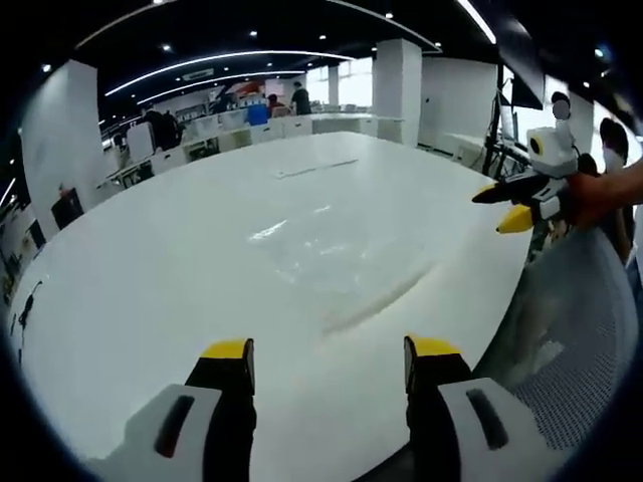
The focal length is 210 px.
What's the depth of the spot at pixel <409, 245> in this frame, in m? Just the number. Answer: 0.313
For the spot at pixel <472, 125> and the spot at pixel <173, 322>, how much farther from the camera is the first, in m? Just the number. Answer: 3.096
How far away from the viewer does the spot at pixel <296, 172> sit, in m? Just the number. Answer: 0.589
Which lies at a shorter distance from the camera: the spot at pixel <294, 160> or the spot at pixel <276, 87>? Answer: spot at pixel <294, 160>
Say the depth of the spot at pixel <373, 413>. Report lengths in m. Just the number. Answer: 0.132
Q: distance between the spot at pixel <296, 172> and the spot at pixel <173, 322>, in m? Just the number. Answer: 0.505
